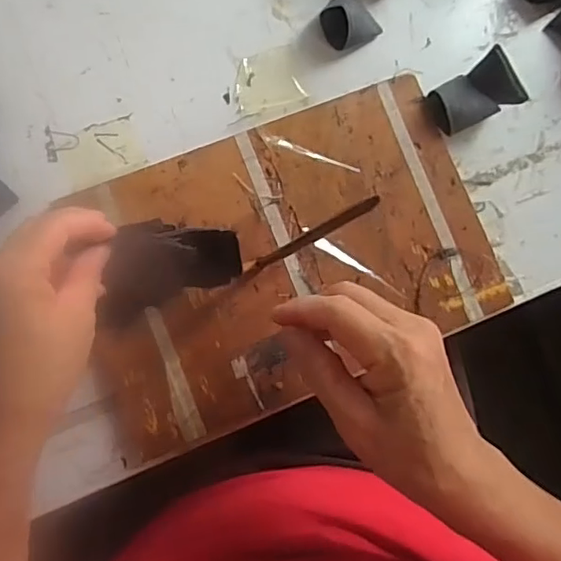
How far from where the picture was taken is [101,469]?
367 millimetres

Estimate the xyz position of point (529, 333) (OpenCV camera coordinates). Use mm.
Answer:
(453, 90, 1123)

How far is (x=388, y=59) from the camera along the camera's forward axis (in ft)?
1.318

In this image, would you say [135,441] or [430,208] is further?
[430,208]

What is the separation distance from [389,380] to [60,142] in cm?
26.3

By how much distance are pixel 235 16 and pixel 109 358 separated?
25.8cm

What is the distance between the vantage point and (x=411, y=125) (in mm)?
399

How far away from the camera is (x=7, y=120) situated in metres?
0.355

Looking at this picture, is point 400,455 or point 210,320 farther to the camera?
point 210,320

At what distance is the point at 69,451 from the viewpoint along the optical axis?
1.180ft

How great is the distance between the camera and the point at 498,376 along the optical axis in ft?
3.938

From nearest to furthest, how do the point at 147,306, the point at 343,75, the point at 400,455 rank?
the point at 400,455, the point at 147,306, the point at 343,75

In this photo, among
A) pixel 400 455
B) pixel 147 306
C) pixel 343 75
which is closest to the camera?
pixel 400 455

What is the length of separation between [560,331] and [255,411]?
2.785 ft

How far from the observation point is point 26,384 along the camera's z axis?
25.3cm

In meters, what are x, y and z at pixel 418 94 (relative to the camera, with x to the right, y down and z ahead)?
(0.097, -0.135, 0.401)

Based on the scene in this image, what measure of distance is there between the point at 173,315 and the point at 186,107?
0.481 feet

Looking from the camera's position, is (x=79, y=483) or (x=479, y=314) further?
(x=479, y=314)

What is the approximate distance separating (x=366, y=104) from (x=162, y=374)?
9.16 inches

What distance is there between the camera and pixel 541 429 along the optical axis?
1.141m

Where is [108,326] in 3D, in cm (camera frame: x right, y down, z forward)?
(-11.2, 2.9, 35.3)

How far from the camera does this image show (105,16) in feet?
1.212

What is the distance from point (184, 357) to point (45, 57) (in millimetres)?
231
